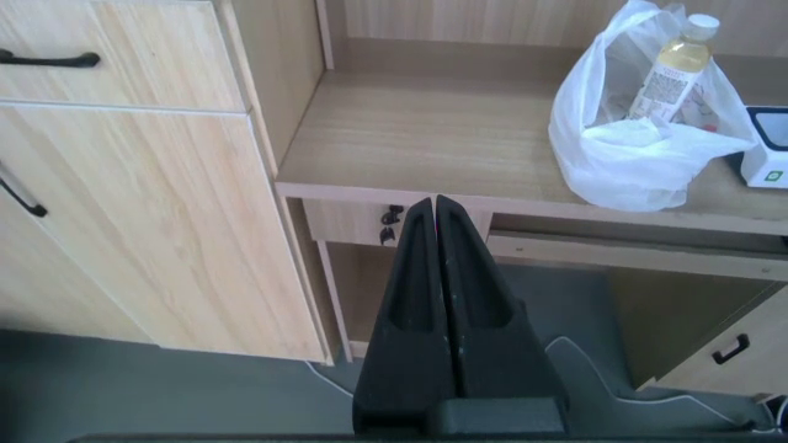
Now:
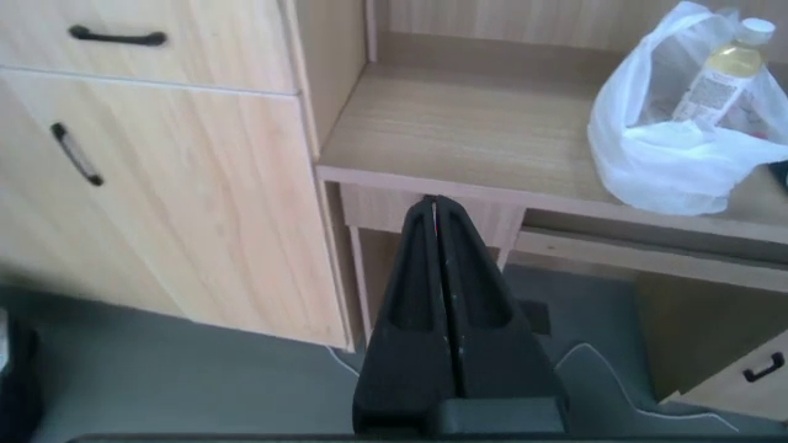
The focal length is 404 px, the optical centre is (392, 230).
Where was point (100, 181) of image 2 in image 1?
[43, 211]
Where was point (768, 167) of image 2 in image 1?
[722, 160]
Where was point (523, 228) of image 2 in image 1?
[492, 232]
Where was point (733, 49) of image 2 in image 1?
[681, 45]
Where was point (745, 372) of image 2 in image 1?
[714, 354]
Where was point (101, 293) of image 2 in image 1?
[60, 326]
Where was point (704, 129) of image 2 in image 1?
[660, 126]
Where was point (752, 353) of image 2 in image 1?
[720, 337]
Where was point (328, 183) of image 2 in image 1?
[289, 200]
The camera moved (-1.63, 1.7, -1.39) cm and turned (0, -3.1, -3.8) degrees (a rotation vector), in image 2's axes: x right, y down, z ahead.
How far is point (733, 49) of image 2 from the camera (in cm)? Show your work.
In image 1: (681, 45)
Lens distortion: small
Without the rotation = (681, 45) rotated by (0, 3.1, 3.8) degrees = (728, 58)
Disparity in y = 58 - 49 = 9 px, too small to triangulate
Depth: about 49.3 cm
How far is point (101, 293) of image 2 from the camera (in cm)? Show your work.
In image 1: (60, 326)
Lens distortion: small
Without the rotation = (60, 326) rotated by (0, 3.1, 3.8) degrees = (90, 301)
Disparity in x = 90 - 101 = -11 px
Pixels from centre = 90 - 392 = -302 px
Depth = (focal length * move right - pixels from centre * move ahead) / disparity = (404 * (-1.63) - (-302) * (-1.39)) / (-11) = (-658.52 - 419.78) / (-11) = -1078.3 / (-11) = 98.0 cm
